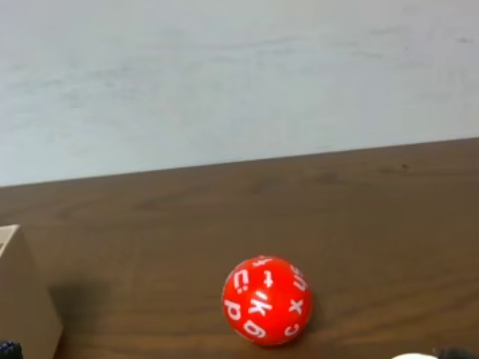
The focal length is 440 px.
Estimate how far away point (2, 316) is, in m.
0.270
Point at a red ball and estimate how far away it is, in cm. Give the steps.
Location: (266, 293)
Edge pixels: (224, 300), (311, 300)
Size in the image = 311 - 224 = 87 px
Real size ~ 5.8 cm
Distance = focal length * real size / size in the image = 440 * 5.8 / 87 = 29.3 cm
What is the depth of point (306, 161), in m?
0.587
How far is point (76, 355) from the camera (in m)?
0.336
